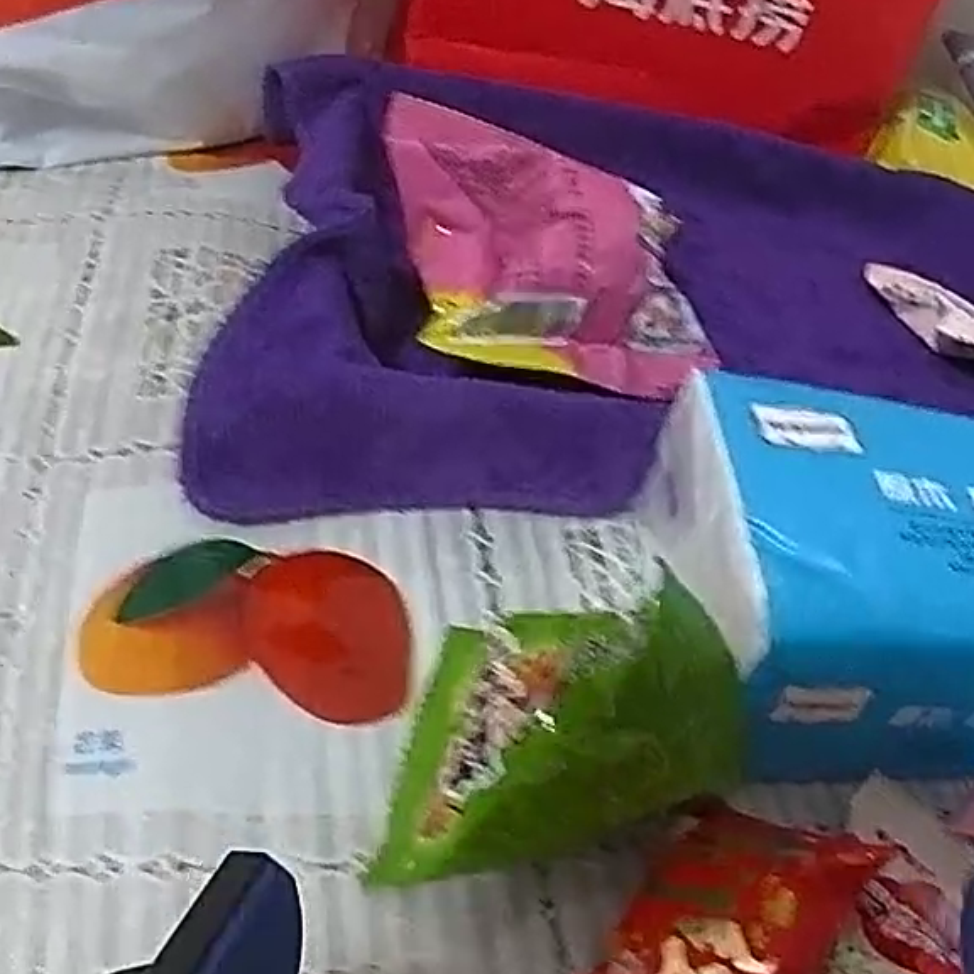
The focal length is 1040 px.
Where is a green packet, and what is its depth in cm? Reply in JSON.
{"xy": [560, 729], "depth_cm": 19.7}
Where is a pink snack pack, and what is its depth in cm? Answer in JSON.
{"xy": [541, 271], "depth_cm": 28.8}
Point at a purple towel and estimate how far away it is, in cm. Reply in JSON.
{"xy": [315, 401], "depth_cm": 25.1}
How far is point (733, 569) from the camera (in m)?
0.232
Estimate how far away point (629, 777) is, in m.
0.204
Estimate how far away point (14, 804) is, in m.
0.193
